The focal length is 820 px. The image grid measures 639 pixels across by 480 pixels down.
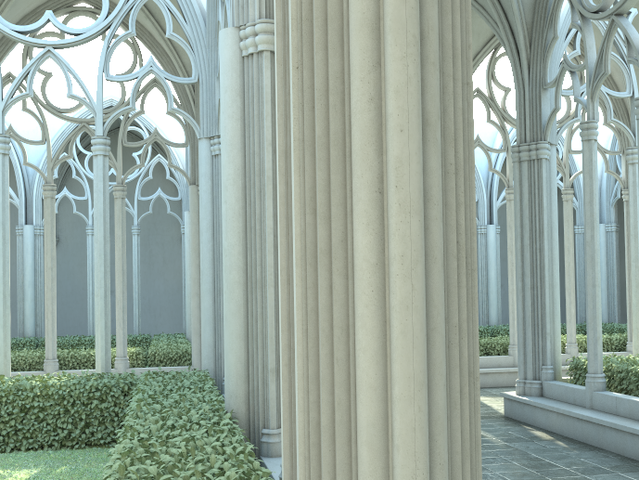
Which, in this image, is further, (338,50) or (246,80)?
(246,80)

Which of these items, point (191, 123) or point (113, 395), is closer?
point (113, 395)

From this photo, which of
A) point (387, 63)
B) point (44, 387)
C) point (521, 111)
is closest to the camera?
point (387, 63)

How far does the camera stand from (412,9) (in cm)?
285

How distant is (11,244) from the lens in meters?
27.4

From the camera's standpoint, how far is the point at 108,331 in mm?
11042

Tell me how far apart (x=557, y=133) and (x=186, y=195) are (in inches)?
532

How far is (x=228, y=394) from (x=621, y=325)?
19.6 meters

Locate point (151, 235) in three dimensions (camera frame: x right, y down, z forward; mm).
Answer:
(-5734, -151, 28204)

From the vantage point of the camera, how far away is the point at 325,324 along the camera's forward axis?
2937 millimetres

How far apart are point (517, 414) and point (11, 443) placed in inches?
273

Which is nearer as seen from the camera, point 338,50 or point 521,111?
point 338,50

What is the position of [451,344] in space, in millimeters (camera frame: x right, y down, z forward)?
(481, 383, 2986)

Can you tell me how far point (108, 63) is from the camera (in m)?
11.3

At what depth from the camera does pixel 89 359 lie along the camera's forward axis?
16.0 m

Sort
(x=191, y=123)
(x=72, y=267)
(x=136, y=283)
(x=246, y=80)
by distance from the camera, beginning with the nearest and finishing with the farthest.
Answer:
(x=246, y=80) → (x=191, y=123) → (x=136, y=283) → (x=72, y=267)

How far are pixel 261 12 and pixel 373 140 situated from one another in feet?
13.8

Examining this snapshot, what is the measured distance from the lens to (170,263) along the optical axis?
2825cm

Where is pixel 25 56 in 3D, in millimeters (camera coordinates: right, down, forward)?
(-5486, -3419, 15588)

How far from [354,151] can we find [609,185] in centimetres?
2490

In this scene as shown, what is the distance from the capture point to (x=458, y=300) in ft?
9.96

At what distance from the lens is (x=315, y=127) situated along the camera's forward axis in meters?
3.00

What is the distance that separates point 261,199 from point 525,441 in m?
5.47
